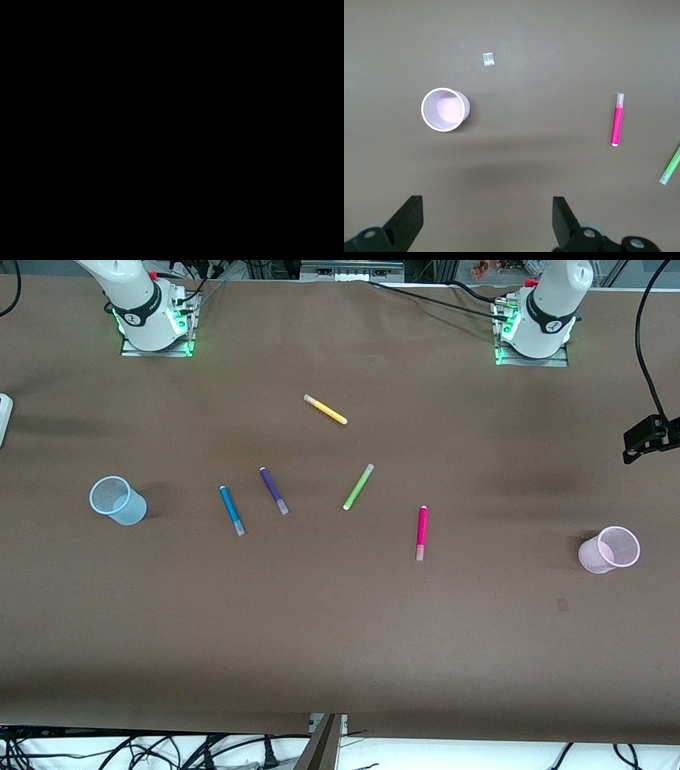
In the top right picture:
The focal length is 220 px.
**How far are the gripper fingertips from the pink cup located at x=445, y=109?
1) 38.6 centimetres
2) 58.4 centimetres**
1) 38.6 centimetres

